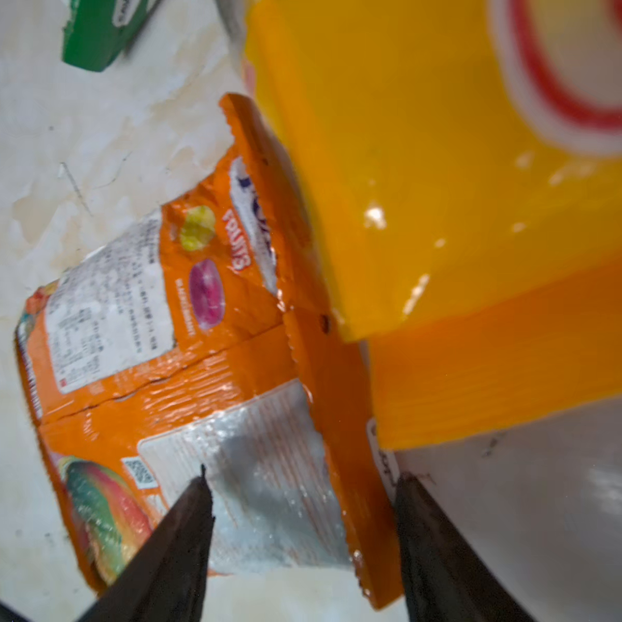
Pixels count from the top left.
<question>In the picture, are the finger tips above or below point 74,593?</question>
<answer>Above.</answer>
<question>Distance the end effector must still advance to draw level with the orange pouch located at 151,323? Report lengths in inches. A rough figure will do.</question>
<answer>1 in.</answer>
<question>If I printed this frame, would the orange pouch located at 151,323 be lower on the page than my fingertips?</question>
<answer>No.</answer>
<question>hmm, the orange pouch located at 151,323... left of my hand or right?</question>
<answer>Left.</answer>
